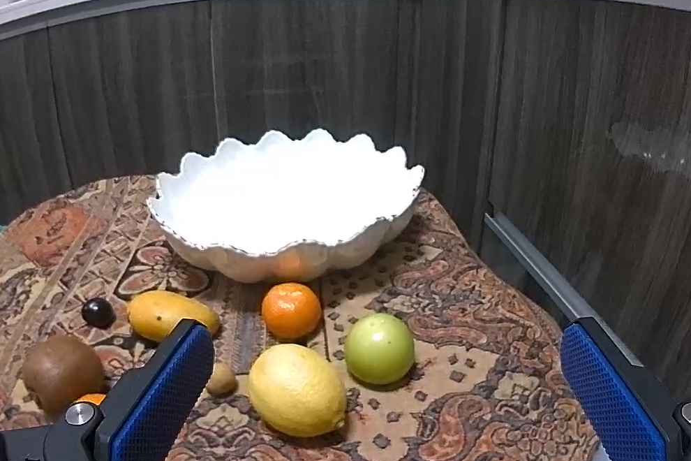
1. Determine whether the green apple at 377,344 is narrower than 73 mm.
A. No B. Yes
B.
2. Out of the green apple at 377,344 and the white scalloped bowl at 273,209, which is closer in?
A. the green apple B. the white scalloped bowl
A.
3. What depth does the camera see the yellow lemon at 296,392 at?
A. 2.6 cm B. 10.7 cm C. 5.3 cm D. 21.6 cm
D.
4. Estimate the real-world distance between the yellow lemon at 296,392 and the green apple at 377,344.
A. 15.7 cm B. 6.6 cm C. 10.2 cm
B.
